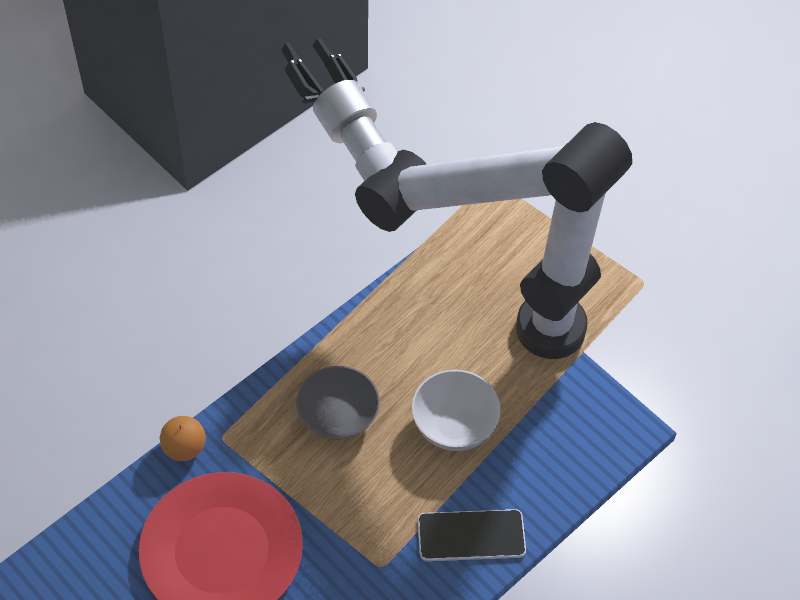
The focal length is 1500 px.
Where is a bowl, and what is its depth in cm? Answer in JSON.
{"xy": [456, 409], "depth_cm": 240.3}
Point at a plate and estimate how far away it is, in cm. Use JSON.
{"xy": [221, 541], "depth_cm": 227.0}
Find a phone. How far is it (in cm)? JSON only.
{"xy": [471, 535], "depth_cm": 228.0}
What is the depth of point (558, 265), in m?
2.28
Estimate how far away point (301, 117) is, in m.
3.65
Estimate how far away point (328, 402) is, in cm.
240.4
